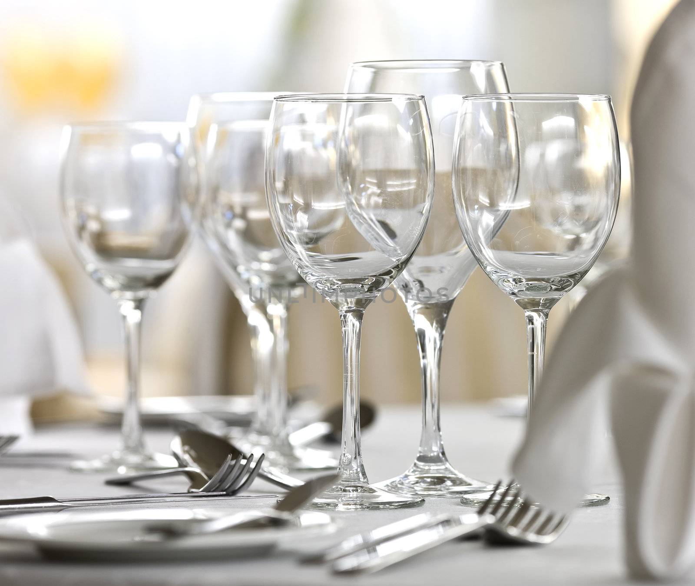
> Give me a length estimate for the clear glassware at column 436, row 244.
21.5 centimetres
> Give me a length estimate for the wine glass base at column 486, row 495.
6.8 centimetres
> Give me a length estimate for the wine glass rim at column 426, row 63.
7.5 centimetres
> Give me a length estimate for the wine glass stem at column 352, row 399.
8.0 centimetres
